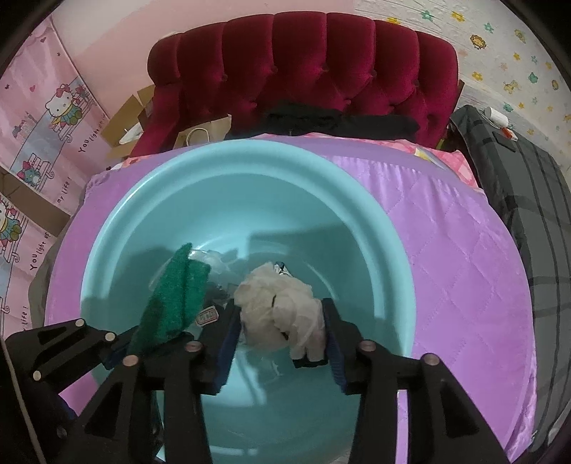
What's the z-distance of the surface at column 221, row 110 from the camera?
72.9 cm
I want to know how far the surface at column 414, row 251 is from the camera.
21.2 cm
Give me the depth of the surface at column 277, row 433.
11.9 cm
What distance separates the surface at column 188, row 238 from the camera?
22.0 cm
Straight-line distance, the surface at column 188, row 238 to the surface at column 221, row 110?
75.2 cm
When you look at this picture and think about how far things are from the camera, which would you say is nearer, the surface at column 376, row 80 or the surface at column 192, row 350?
The surface at column 192, row 350
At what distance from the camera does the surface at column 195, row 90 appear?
64.8 cm
